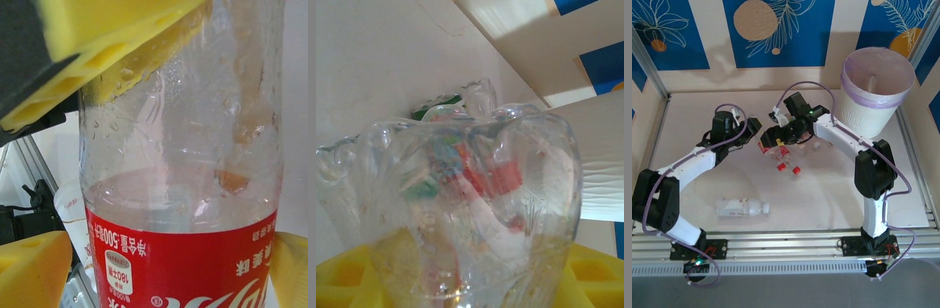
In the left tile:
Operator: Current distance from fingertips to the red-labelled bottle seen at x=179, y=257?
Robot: 2.8 centimetres.
